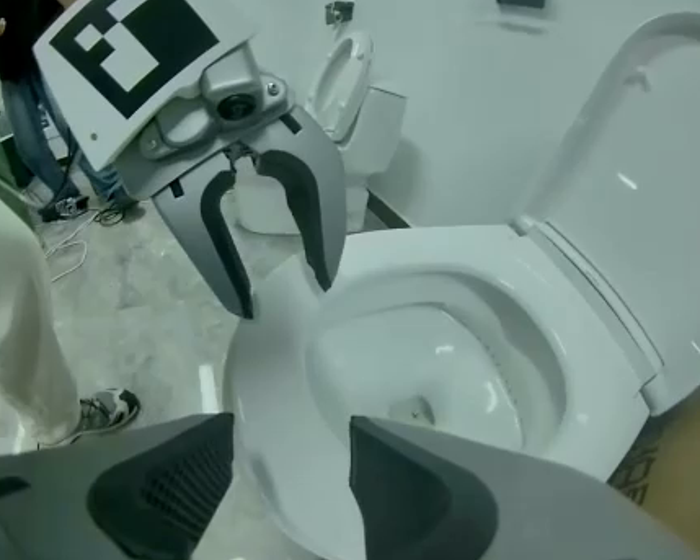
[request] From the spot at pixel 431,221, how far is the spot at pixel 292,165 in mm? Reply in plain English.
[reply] About 1008 millimeters apart.
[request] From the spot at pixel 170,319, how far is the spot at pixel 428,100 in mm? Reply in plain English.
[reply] About 1245 millimeters apart.
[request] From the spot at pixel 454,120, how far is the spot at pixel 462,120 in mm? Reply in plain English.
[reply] About 37 millimeters apart.
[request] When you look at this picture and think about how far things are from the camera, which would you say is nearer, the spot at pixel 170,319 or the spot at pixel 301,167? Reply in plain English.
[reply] The spot at pixel 301,167 is closest.
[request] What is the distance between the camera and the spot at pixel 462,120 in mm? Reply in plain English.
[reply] The camera is 809 millimeters from the spot at pixel 462,120.
